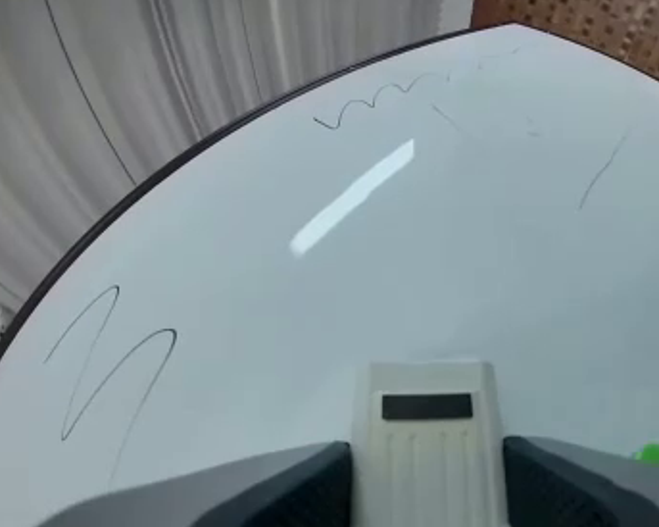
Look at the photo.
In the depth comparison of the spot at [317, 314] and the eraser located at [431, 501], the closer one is the eraser located at [431, 501].
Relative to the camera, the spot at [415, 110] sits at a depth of 10.6 inches.
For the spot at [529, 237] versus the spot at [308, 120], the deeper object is the spot at [308, 120].
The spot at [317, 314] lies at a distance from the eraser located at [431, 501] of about 4.2 inches.
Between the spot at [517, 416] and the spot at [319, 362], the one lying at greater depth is the spot at [319, 362].
